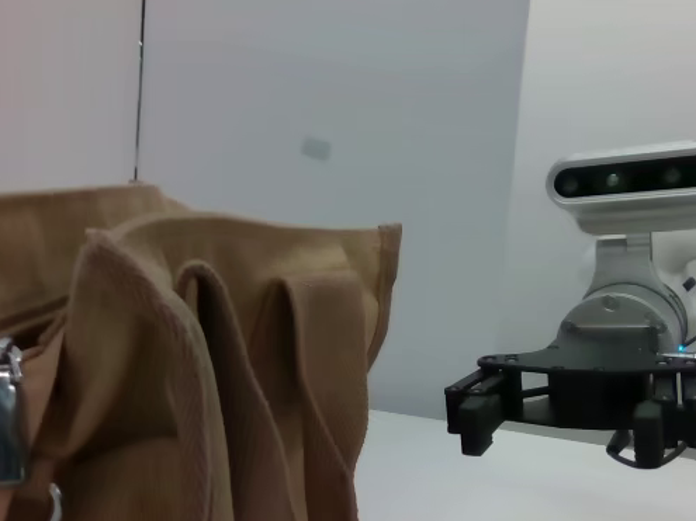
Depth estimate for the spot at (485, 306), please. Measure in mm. 933
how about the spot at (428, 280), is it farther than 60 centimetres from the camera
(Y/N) Y
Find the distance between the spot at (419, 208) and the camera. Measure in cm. 92.8
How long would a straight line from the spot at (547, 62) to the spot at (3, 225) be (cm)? 153.0
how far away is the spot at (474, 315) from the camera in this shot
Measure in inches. 36.8
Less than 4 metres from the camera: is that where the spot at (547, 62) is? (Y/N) Y
